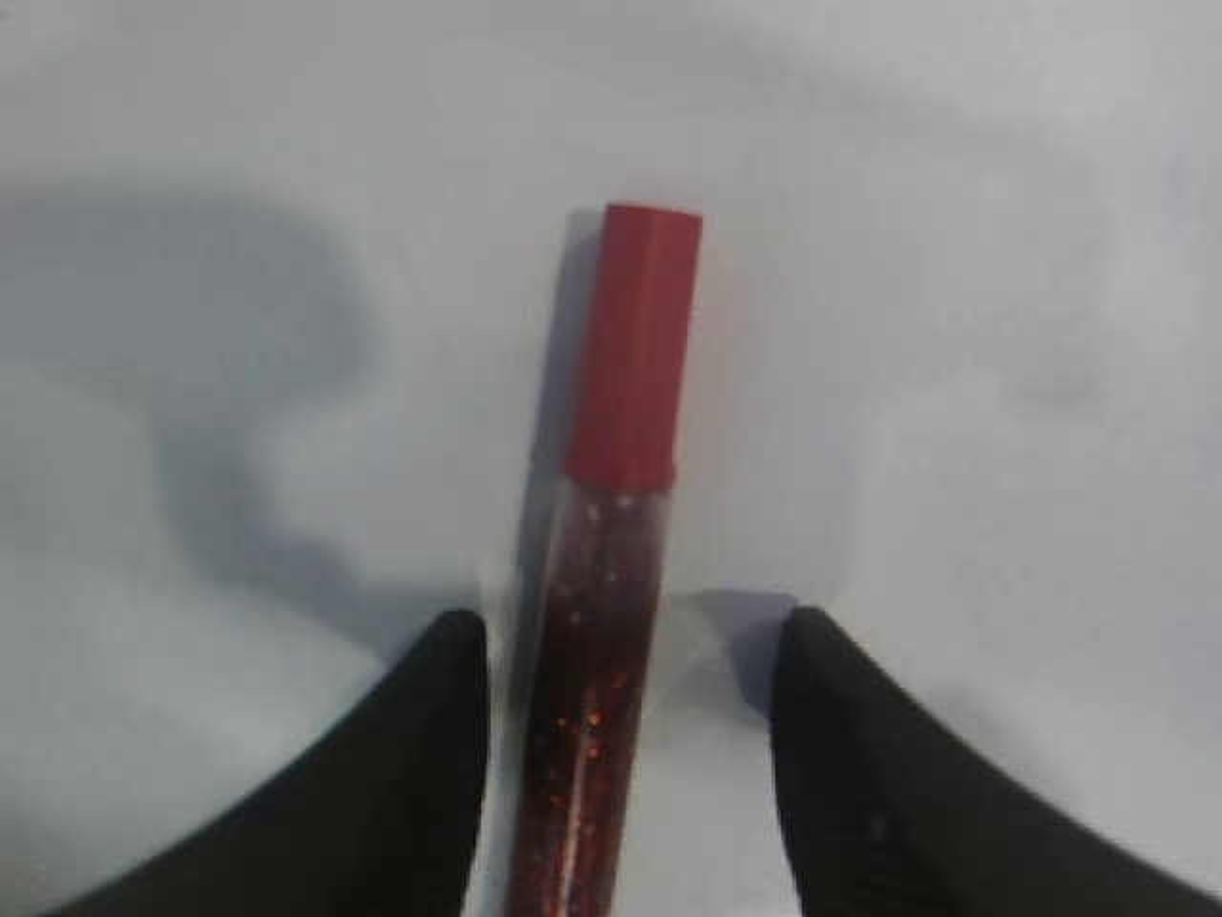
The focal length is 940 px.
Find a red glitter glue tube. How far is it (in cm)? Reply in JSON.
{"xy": [604, 564], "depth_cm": 11.4}
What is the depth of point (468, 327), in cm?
12.1
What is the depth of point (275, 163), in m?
0.12
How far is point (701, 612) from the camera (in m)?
0.12
